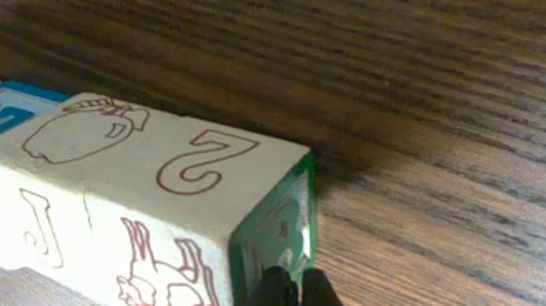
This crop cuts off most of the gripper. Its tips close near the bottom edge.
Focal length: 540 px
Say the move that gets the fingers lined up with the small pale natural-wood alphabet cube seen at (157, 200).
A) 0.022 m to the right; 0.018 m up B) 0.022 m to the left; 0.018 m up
B
